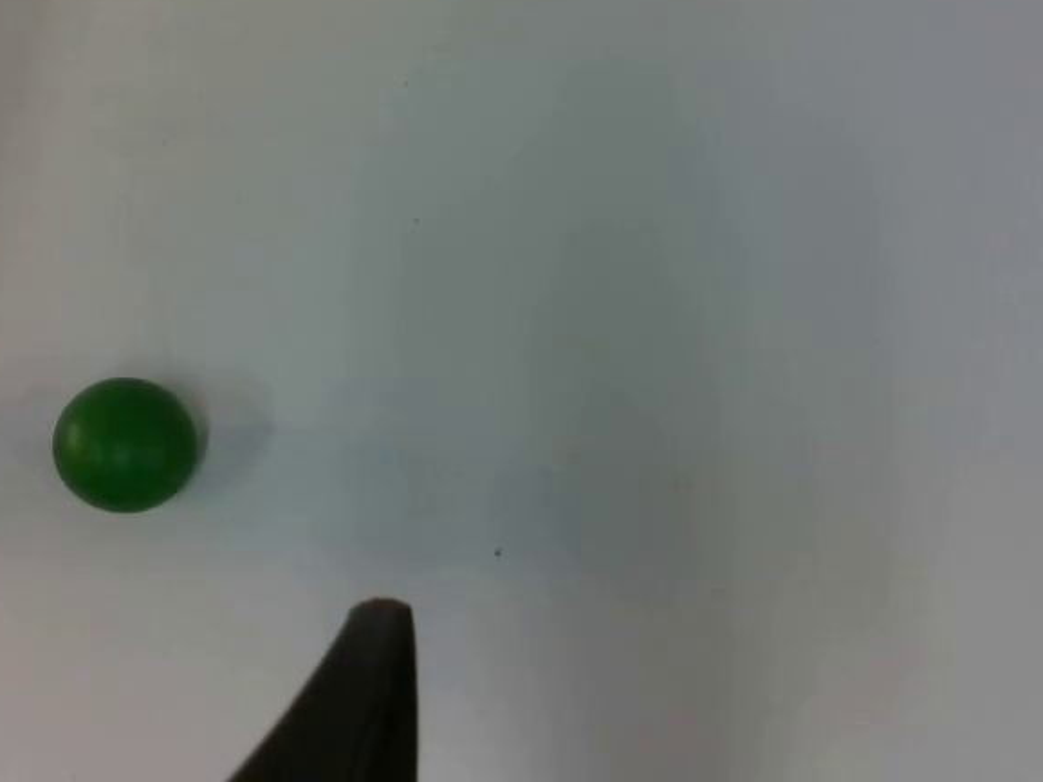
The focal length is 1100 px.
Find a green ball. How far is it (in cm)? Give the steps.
Position in the image: (125, 443)
Opposite edges: (76, 494), (176, 395)
Span in the image = sqrt((176 - 76)**2 + (494 - 395)**2) = 141 px
Physical span ~ 4.4 cm
Distance = focal length * physical span / span in the image = 1100 * 4.4 / 141 = 34.3 cm
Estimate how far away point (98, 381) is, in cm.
39.1
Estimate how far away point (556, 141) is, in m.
0.41
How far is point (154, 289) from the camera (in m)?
0.40
